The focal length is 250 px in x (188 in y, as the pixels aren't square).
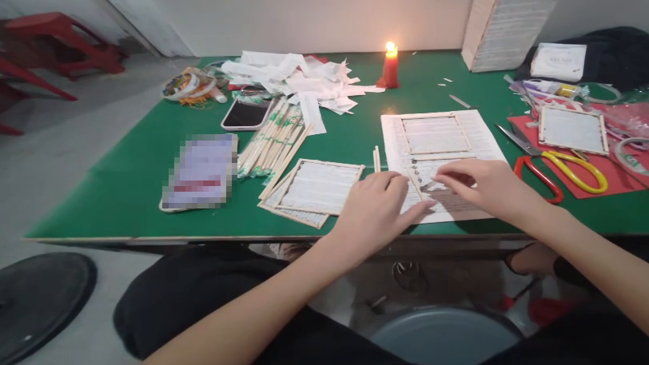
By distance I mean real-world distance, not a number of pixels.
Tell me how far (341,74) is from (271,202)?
1.281 ft

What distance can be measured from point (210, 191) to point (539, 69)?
0.681 metres

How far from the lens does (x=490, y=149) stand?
35.9 cm

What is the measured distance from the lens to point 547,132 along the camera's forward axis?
0.343 m

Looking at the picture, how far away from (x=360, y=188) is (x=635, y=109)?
0.487m

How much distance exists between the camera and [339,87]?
0.507m

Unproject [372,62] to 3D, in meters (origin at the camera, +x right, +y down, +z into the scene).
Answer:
(0.109, -0.387, 0.547)

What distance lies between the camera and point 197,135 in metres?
0.487

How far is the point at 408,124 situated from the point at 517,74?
1.070 feet

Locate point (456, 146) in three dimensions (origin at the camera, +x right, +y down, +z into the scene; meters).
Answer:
(0.213, -0.073, 0.373)

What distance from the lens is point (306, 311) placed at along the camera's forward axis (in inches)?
19.50

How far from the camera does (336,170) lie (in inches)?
15.41

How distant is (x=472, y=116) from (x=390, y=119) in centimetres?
15.6

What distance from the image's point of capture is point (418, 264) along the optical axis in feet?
3.173

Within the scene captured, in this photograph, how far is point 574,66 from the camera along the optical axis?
36.3 cm

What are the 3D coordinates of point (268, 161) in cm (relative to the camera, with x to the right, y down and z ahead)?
(-8.4, -4.6, 42.9)

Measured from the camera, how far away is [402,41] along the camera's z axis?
49.7 centimetres
